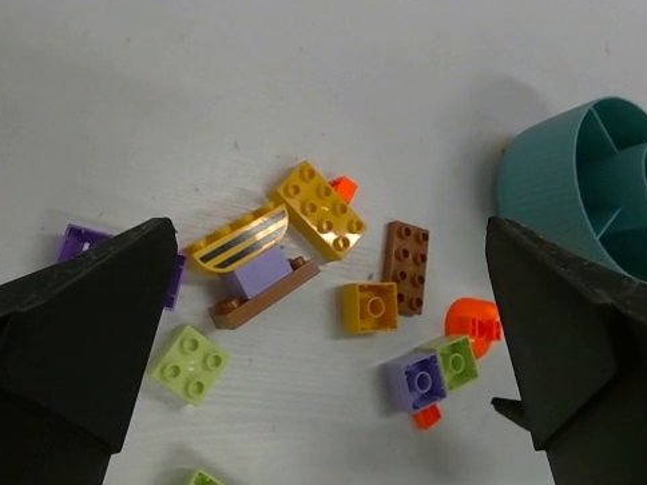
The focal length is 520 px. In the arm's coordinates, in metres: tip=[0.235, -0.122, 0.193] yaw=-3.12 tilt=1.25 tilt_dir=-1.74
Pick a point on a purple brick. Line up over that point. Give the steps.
Purple brick: at (416, 381)
Where the gripper would land: (178, 287)
Offset right in the picture ≈ 0.157 m
Offset up in the picture ≈ -0.056 m
Picture right, in the arm's axes = (cos(yaw), sin(yaw)) = (cos(-3.12), sin(-3.12)) = (-1.000, -0.022)
Picture up, in the arm's axes = (-sin(yaw), cos(yaw)) = (0.022, -1.000)
Move = offset right × picture right + offset up × picture up = 0.157 × (-1.000, -0.022) + (-0.056) × (0.022, -1.000) = (-0.158, 0.053) m
New position = tip + move = (0.235, -0.122) + (-0.158, 0.053) = (0.077, -0.069) m
Length of the move = √((-0.158)² + 0.053²) = 0.167 m
Already lined up (within 0.02 m)? 0.167 ≥ 0.02, so no
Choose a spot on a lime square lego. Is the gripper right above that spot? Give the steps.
Lime square lego: at (193, 364)
Where the gripper would land: (178, 287)
Offset right in the picture ≈ 0.008 m
Offset up in the picture ≈ -0.042 m
Picture right, in the arm's axes = (cos(yaw), sin(yaw)) = (cos(-3.12), sin(-3.12)) = (-1.000, -0.022)
Picture up, in the arm's axes = (-sin(yaw), cos(yaw)) = (0.022, -1.000)
Move = offset right × picture right + offset up × picture up = 0.008 × (-1.000, -0.022) + (-0.042) × (0.022, -1.000) = (-0.009, 0.042) m
New position = tip + move = (0.235, -0.122) + (-0.009, 0.042) = (0.226, -0.080) m
Length of the move = √((-0.009)² + 0.042²) = 0.043 m
Lined up (within 0.02 m)? 0.043 ≥ 0.02, so no
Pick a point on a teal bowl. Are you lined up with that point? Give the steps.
Teal bowl: at (594, 177)
Where the gripper would land: (178, 287)
Offset right in the picture ≈ 0.287 m
Offset up in the picture ≈ 0.089 m
Picture right, in the arm's axes = (cos(yaw), sin(yaw)) = (cos(-3.12), sin(-3.12)) = (-1.000, -0.022)
Picture up, in the arm's axes = (-sin(yaw), cos(yaw)) = (0.022, -1.000)
Move = offset right × picture right + offset up × picture up = 0.287 × (-1.000, -0.022) + 0.089 × (0.022, -1.000) = (-0.285, -0.095) m
New position = tip + move = (0.235, -0.122) + (-0.285, -0.095) = (-0.050, -0.217) m
Length of the move = √((-0.285)² + (-0.095)²) = 0.300 m
Lined up (within 0.02 m)? 0.300 ≥ 0.02, so no
